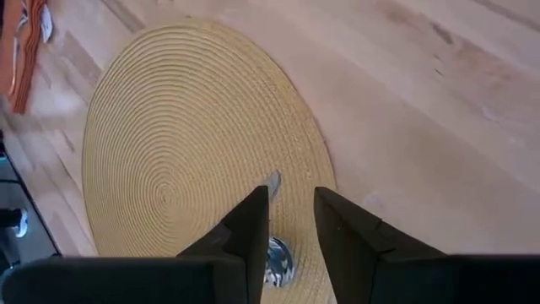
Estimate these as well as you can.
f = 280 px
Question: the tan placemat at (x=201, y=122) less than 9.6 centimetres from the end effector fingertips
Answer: No.

